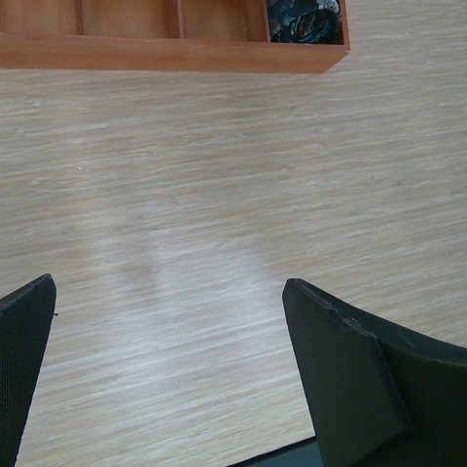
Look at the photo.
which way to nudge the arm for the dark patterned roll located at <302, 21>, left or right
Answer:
I'm going with right.
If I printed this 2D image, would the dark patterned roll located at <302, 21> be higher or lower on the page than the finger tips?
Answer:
In the 2D image, the dark patterned roll located at <302, 21> appears higher than the finger tips.
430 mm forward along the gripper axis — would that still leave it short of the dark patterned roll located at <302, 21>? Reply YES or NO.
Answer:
NO
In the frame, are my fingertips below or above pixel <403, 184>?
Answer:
In the frame, the fingertips are below pixel <403, 184>.
